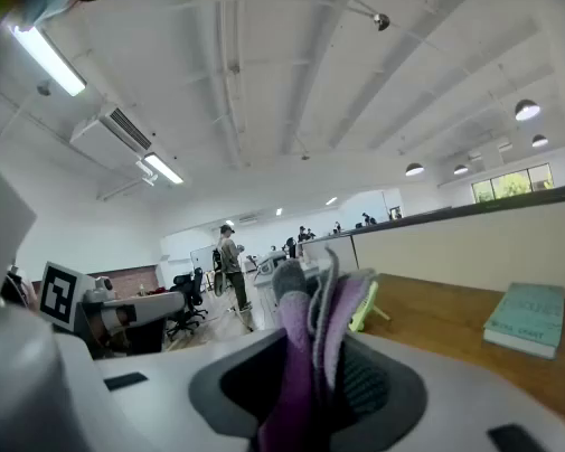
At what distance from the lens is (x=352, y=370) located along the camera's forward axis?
0.060m

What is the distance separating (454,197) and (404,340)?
628.3 centimetres

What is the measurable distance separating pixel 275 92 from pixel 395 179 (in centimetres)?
419.9

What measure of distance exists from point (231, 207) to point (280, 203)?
1.286 m

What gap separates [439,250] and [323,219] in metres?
4.721

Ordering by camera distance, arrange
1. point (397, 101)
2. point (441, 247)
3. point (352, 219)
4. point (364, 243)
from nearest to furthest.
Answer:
point (441, 247) → point (364, 243) → point (397, 101) → point (352, 219)

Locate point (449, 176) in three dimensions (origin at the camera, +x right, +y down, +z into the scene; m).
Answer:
(5.304, -1.843, 3.829)

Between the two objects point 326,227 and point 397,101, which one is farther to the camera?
point 326,227

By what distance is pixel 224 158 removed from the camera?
411.0 cm

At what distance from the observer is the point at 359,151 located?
4567 millimetres

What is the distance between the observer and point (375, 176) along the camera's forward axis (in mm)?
4508

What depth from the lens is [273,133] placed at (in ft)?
11.741

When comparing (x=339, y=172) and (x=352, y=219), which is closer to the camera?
(x=339, y=172)

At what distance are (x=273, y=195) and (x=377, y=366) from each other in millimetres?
4515

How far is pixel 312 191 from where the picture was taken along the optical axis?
447.9 cm

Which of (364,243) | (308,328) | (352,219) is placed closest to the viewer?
(308,328)

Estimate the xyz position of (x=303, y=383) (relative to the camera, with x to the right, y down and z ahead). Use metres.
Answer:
(0.008, 0.089, 0.071)

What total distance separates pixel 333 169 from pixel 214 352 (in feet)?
16.359

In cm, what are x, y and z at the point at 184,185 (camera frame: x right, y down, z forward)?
(-259.9, -109.7, 425.1)

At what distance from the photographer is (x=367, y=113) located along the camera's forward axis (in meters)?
3.167

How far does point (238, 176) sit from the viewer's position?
448.5 cm

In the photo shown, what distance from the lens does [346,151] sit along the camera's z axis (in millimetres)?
4568

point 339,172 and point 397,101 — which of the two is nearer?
point 397,101
